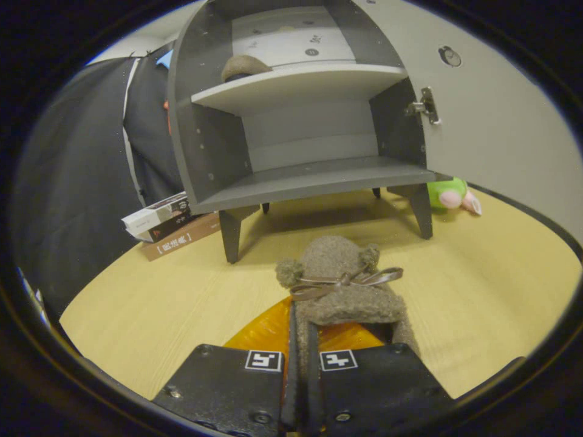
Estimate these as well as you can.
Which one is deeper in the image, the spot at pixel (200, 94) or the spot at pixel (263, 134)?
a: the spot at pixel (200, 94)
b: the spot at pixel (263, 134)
b
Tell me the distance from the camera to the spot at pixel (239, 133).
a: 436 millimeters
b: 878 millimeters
a
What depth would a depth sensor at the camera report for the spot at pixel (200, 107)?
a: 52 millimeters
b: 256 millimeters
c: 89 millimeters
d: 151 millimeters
b
